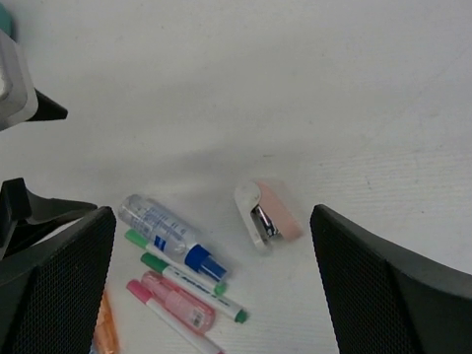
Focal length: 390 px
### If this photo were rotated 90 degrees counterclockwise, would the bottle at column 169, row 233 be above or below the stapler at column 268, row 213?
Below

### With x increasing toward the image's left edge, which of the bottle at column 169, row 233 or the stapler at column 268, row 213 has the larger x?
The bottle

